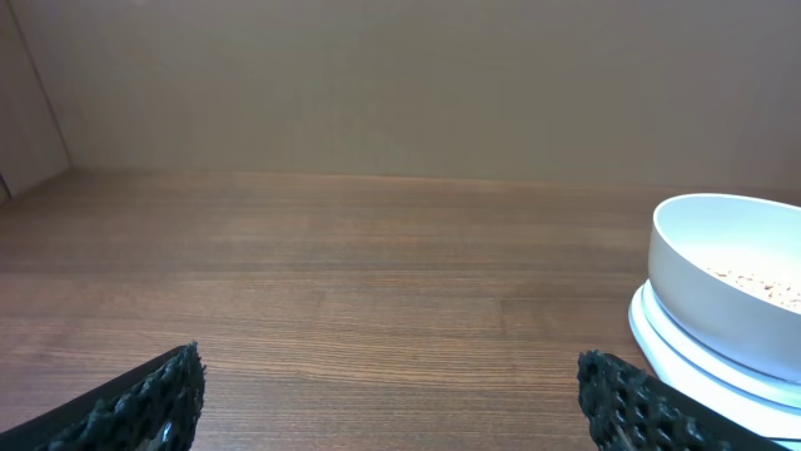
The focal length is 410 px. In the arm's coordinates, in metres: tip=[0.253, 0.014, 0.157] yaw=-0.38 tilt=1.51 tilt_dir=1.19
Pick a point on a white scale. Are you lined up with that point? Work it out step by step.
White scale: at (755, 399)
Going straight down, the gripper lands: below the image
Gap right in the image ≈ 0.229 m
Gap up in the image ≈ 0.106 m
Image right, in the arm's axes = (cos(yaw), sin(yaw)) = (cos(-0.38), sin(-0.38)) = (0.929, -0.371)
Image up, in the arm's axes = (-sin(yaw), cos(yaw)) = (0.371, 0.929)
Move = gap right × image right + gap up × image up = 0.229 × (0.929, -0.371) + 0.106 × (0.371, 0.929) = (0.252, 0.014) m
Target = tip + move = (0.253, 0.014) + (0.252, 0.014) = (0.505, 0.028) m
Length of the move = √(0.252² + 0.014²) = 0.252 m
Lined up (within 0.02 m)? 0.252 ≥ 0.02, so no
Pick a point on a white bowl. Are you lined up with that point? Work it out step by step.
White bowl: at (716, 229)
Going straight down, the gripper lands: below the image
Gap right in the image ≈ 0.271 m
Gap up in the image ≈ 0.234 m
Image right, in the arm's axes = (cos(yaw), sin(yaw)) = (cos(-0.38), sin(-0.38)) = (0.929, -0.371)
Image up, in the arm's axes = (-sin(yaw), cos(yaw)) = (0.371, 0.929)
Move = gap right × image right + gap up × image up = 0.271 × (0.929, -0.371) + 0.234 × (0.371, 0.929) = (0.339, 0.117) m
Target = tip + move = (0.253, 0.014) + (0.339, 0.117) = (0.592, 0.131) m
Length of the move = √(0.339² + 0.117²) = 0.359 m
Lined up (within 0.02 m)? 0.359 ≥ 0.02, so no
